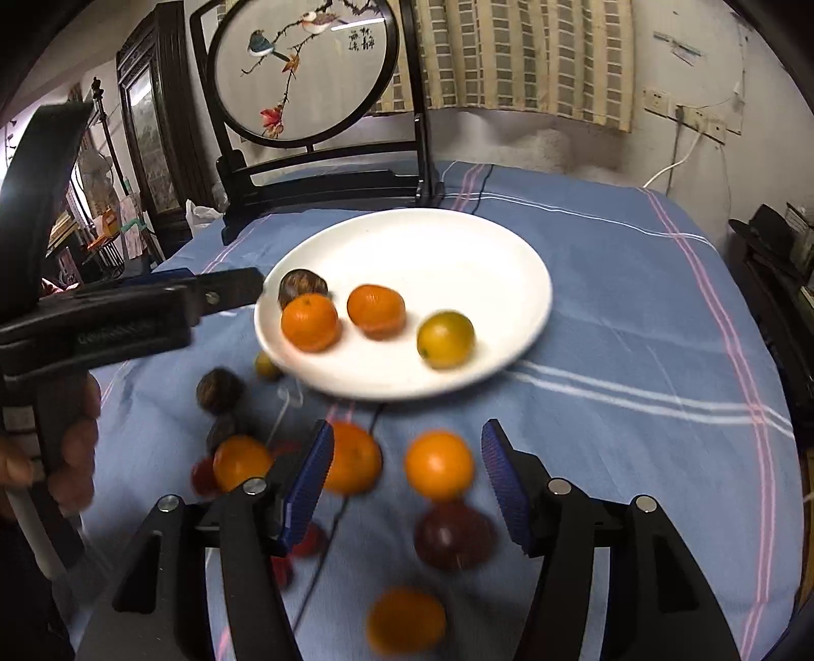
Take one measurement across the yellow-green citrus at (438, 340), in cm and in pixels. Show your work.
Real span ~ 3.8 cm
Endpoints: (416, 340), (475, 340)
Span in pixels = 475 - 416 = 59 px
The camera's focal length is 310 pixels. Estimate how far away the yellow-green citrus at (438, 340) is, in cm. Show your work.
Depth = focal length * real span / span in pixels = 310 * 3.8 / 59 = 20.0 cm
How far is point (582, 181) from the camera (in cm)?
46.1
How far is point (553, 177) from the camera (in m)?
0.475
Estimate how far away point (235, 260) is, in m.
0.390
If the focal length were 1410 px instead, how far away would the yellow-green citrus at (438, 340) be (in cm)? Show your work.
Depth = focal length * real span / span in pixels = 1410 * 3.8 / 59 = 90.8 cm
